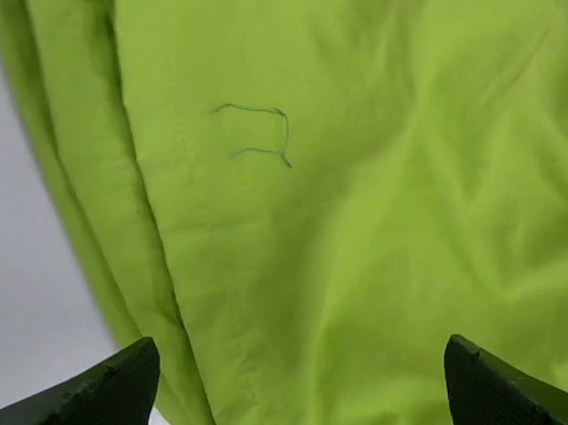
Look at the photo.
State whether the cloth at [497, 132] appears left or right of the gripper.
It's right for the cloth at [497, 132].

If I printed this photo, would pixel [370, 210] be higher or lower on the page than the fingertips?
In the photo, pixel [370, 210] appears higher than the fingertips.

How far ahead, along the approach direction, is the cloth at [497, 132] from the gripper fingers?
144 mm ahead.

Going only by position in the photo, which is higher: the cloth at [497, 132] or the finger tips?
The cloth at [497, 132] is higher in the photo.

